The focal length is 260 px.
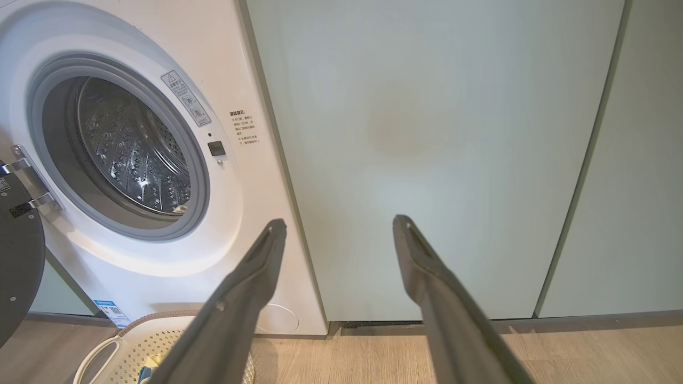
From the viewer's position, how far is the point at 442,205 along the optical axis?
39.8 centimetres

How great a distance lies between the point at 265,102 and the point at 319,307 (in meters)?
0.42

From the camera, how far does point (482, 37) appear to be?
0.29 m

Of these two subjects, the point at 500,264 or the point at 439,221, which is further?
the point at 500,264

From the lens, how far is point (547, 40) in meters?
0.28

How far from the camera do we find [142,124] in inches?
17.97

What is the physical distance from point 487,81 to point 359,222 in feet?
0.86

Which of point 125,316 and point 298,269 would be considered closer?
point 298,269

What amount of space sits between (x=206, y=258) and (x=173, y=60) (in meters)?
0.37

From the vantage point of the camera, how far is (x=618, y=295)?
1.491ft

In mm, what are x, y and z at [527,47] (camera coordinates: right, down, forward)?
(215, -168, 287)

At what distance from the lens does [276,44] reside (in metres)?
0.31

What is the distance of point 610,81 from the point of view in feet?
0.96

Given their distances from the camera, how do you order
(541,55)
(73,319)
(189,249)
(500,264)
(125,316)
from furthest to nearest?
(73,319) → (125,316) → (189,249) → (500,264) → (541,55)

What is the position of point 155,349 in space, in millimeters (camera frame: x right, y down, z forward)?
(-428, 358, 579)

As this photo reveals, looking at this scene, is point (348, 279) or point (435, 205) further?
point (348, 279)

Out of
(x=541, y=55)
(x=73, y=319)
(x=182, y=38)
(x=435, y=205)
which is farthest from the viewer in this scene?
(x=73, y=319)

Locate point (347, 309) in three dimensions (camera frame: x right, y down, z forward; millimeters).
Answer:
(14, 240, 538)

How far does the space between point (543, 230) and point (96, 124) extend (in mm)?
810

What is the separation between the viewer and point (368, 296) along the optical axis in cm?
51.4

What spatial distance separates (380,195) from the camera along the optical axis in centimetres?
39.8

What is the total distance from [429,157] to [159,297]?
65.9cm

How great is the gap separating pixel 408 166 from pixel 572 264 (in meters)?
0.35
